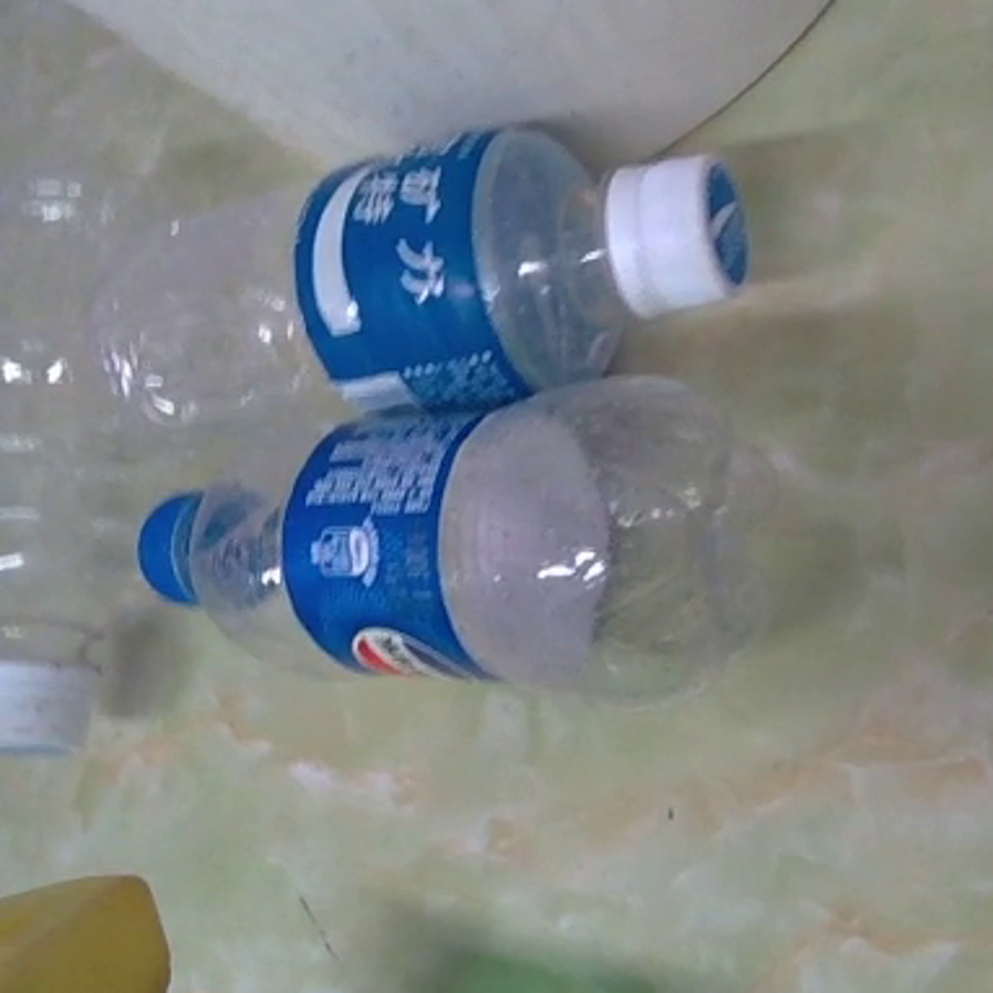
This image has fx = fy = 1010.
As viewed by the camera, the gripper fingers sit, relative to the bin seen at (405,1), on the right.
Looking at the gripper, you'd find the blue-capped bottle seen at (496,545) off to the left in this shot.
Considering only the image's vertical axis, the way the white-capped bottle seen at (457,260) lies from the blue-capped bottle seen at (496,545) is up.
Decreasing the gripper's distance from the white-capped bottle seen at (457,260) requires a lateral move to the left.
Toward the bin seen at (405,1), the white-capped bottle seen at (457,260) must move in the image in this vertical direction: up.
